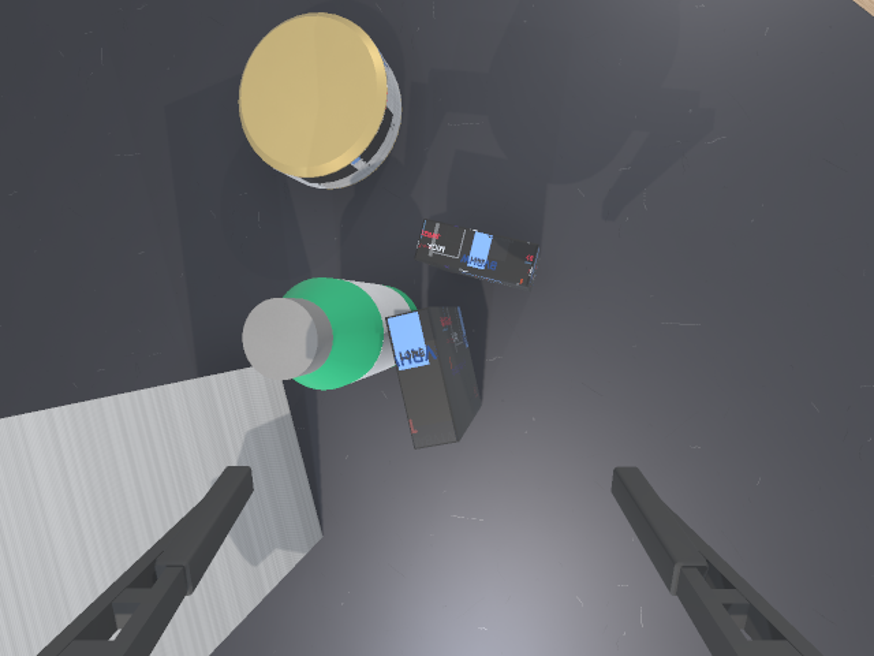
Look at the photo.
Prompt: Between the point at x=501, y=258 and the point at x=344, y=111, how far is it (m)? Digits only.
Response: 0.12

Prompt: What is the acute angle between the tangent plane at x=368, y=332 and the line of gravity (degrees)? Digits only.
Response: 25

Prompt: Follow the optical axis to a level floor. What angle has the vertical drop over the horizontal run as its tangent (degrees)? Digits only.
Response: 77

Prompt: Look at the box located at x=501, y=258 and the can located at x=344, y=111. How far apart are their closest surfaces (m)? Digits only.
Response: 0.06

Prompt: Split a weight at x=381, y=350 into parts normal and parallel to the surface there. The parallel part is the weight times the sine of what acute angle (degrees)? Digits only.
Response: 90

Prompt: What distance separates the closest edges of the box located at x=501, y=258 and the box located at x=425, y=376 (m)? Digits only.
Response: 0.02

